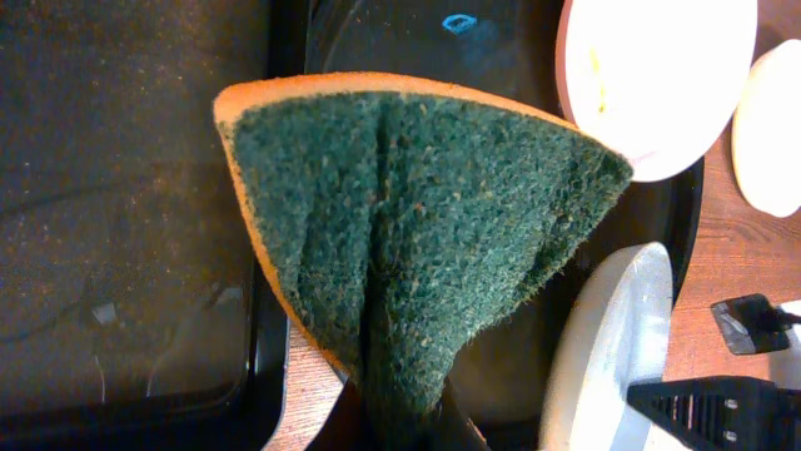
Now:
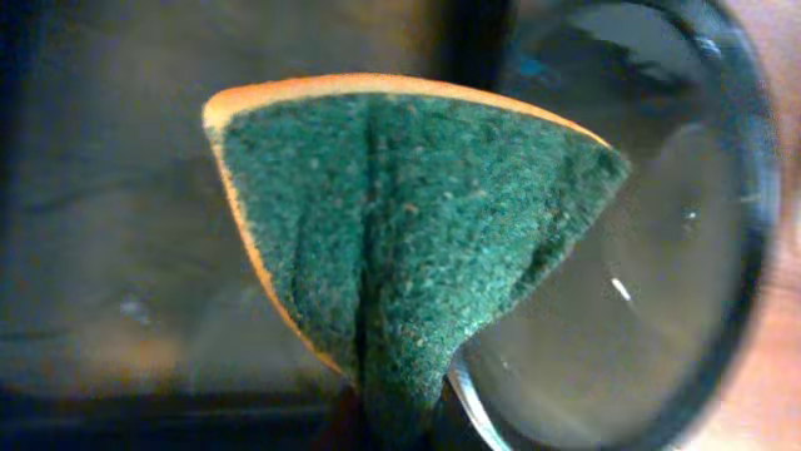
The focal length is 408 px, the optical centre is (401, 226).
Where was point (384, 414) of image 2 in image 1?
on the gripper
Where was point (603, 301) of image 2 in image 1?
hidden
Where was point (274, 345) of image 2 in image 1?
[87, 348]
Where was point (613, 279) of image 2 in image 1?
hidden
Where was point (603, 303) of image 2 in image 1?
hidden
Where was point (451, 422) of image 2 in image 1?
on the gripper
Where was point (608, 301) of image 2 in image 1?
hidden
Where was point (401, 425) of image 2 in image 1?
on the gripper
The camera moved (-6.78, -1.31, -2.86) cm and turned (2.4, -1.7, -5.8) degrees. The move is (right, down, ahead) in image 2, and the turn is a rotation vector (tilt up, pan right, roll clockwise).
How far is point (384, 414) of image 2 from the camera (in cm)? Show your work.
Match in image 1: it moves with the camera, so can't triangulate
Depth by eye ≈ 6.7 cm
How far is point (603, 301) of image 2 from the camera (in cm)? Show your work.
Match in image 1: hidden, so can't triangulate
Depth by eye ≈ 30.5 cm
